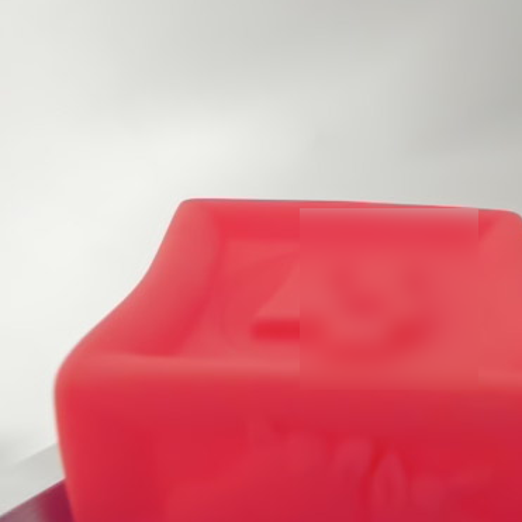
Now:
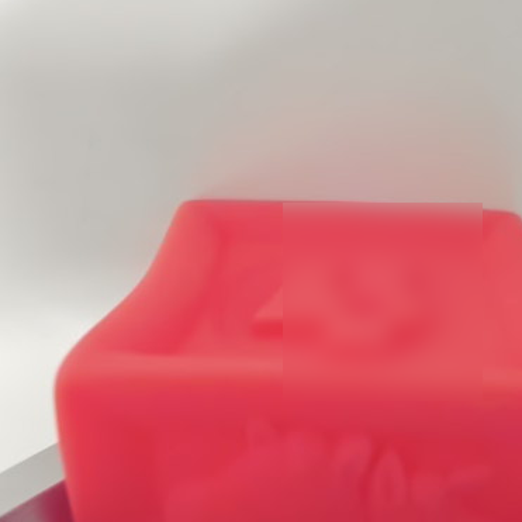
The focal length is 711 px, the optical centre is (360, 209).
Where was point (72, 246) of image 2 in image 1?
[327, 42]
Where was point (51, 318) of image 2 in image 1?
[312, 86]
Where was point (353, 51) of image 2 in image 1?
out of view
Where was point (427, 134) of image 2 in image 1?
out of view
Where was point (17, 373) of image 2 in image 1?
[290, 120]
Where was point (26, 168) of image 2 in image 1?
out of view
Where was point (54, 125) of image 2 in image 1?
out of view
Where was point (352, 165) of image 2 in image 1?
out of view
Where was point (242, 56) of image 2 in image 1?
out of view
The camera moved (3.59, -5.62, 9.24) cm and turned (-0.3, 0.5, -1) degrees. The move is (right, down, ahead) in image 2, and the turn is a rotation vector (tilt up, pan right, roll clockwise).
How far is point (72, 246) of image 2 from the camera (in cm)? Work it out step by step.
Match in image 1: (327, 42)
Lens distortion: small
Corrected for the turn = (327, 42) rotated by (0.3, -0.5, 1) degrees = (324, 37)
Parallax in x = 324 - 72 = 252 px
Pixels from centre = 324 - 360 = -36 px
Depth = (focal length * move right - pixels from centre * move ahead) / parallax = (711 * 3.59 - (-36) * 9.24) / 252 = (2552.49 - (-332.64)) / 252 = 2885.13 / 252 = 11.4 cm
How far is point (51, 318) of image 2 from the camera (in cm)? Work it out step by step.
Match in image 1: (312, 86)
Lens distortion: small
Corrected for the turn = (312, 86) rotated by (0.3, -0.5, 1) degrees = (308, 81)
Parallax in x = 308 - 51 = 257 px
Pixels from centre = 308 - 360 = -52 px
Depth = (focal length * move right - pixels from centre * move ahead) / parallax = (711 * 3.59 - (-52) * 9.24) / 257 = (2552.49 - (-480.48)) / 257 = 3032.97 / 257 = 11.8 cm
